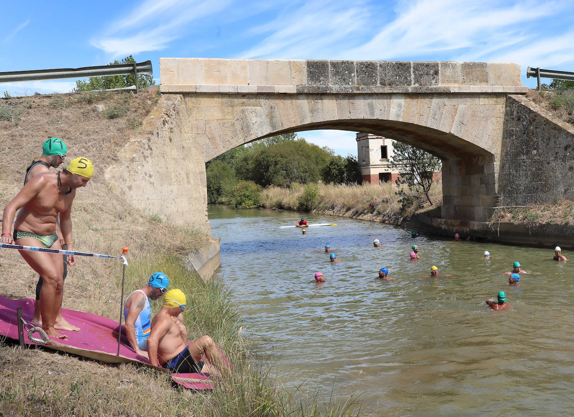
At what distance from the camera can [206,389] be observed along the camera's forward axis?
3.69 m

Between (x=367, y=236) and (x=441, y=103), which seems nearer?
(x=441, y=103)

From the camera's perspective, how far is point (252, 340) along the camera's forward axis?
6020 millimetres

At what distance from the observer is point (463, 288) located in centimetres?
916

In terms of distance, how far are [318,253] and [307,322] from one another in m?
7.30

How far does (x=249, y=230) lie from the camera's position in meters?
22.5

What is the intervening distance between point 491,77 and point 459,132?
6.19 ft

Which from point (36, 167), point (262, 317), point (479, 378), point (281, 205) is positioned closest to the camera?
point (36, 167)

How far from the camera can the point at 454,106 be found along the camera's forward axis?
13.7m

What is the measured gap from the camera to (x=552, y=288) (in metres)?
8.71

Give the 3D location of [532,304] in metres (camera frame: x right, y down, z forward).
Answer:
(3.88, 1.51, 7.78)

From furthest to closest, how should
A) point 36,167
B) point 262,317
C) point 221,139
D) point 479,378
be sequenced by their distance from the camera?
point 221,139
point 262,317
point 479,378
point 36,167

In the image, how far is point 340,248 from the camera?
15.4 m

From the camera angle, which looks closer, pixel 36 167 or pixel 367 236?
pixel 36 167

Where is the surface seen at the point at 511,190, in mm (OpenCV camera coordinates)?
(6475, -505, 14156)

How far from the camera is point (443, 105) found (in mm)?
13547

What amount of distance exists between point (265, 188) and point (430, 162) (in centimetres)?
2771

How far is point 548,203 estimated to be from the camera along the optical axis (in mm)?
13148

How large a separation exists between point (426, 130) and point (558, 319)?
27.0 feet

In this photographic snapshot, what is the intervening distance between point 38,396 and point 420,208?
1922cm

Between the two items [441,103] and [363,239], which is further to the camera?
[363,239]

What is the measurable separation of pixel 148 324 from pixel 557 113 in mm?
12917

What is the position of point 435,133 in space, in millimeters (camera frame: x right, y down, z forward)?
(4296, -2175, 14227)
